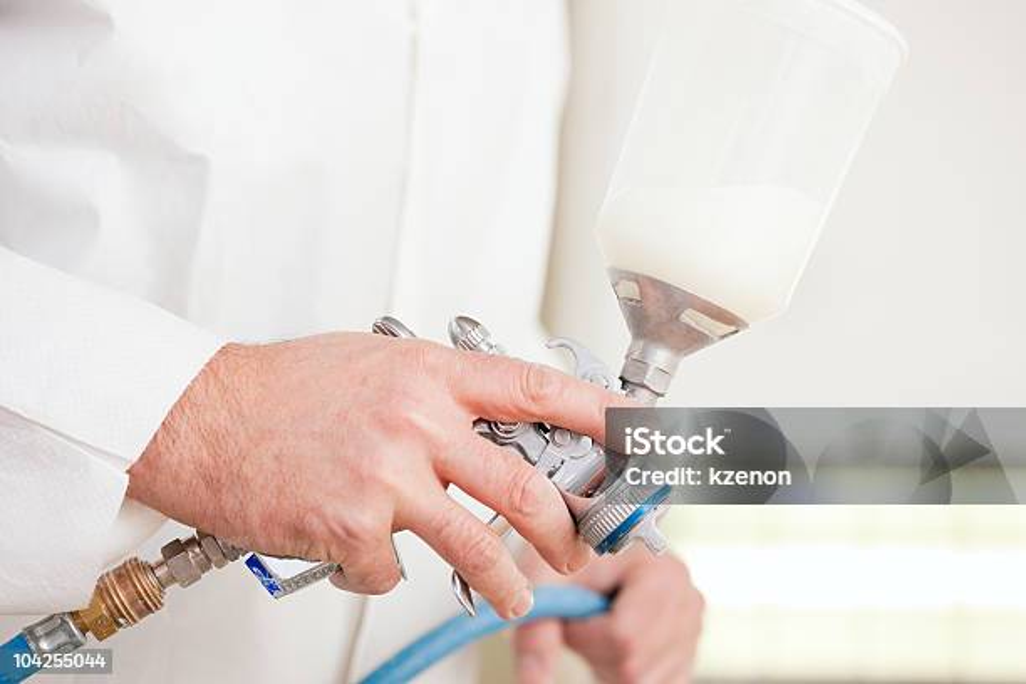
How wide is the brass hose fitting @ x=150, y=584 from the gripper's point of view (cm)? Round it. 2
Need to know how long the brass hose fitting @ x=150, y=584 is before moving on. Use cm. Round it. 6
